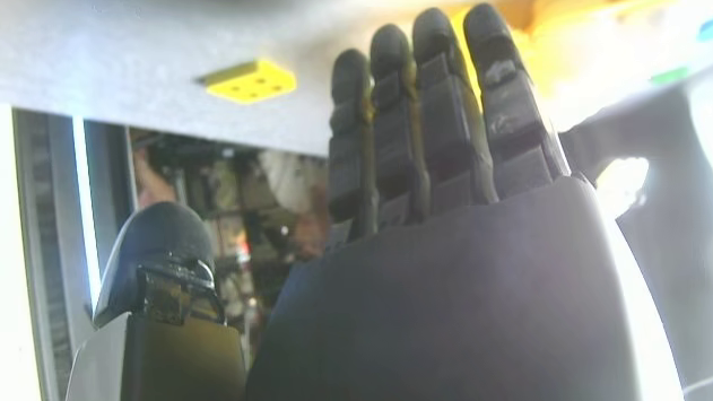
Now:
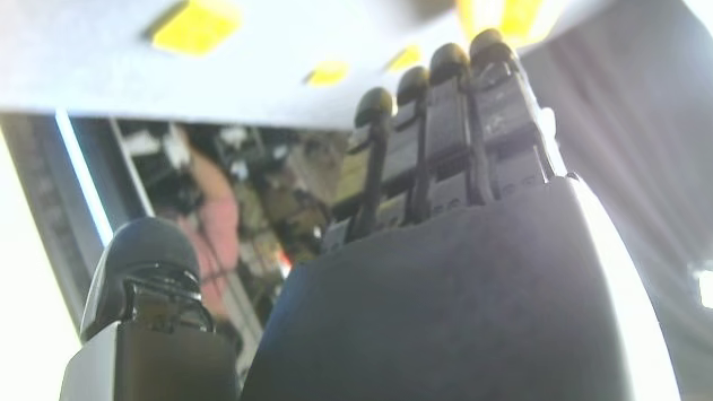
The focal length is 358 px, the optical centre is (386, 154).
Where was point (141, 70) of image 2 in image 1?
[187, 104]
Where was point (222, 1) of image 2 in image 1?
[284, 70]
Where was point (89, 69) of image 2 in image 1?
[140, 96]
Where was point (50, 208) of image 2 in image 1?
[47, 177]
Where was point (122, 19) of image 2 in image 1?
[188, 69]
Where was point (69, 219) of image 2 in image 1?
[62, 191]
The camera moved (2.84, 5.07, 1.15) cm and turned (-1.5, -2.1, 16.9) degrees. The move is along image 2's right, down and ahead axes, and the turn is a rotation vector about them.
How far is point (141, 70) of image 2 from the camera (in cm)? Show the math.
Same point in image 1: (187, 104)
Lens distortion: small
Corrected for the turn = (187, 104) rotated by (1.5, 2.1, -16.9) degrees = (196, 153)
Parallax in y = 153 - 70 = 83 px
Pixels from centre = 153 - 154 = -1 px
Depth = (focal length × move down - pixels from centre × move ahead) / parallax = (358 × 5.07 - (-1) × 1.15) / 83 = (1815.06 - (-1.15)) / 83 = 1816.21 / 83 = 21.9 cm
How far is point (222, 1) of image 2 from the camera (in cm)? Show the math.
Same point in image 1: (284, 70)
Lens distortion: small
Corrected for the turn = (284, 70) rotated by (1.5, 2.1, -16.9) degrees = (276, 92)
Parallax in y = 92 - 1 = 91 px
Pixels from centre = 92 - 154 = -62 px
Depth = (focal length × move down - pixels from centre × move ahead) / parallax = (358 × 5.07 - (-62) × 1.15) / 91 = (1815.06 - (-71.3)) / 91 = 1886.36 / 91 = 20.7 cm
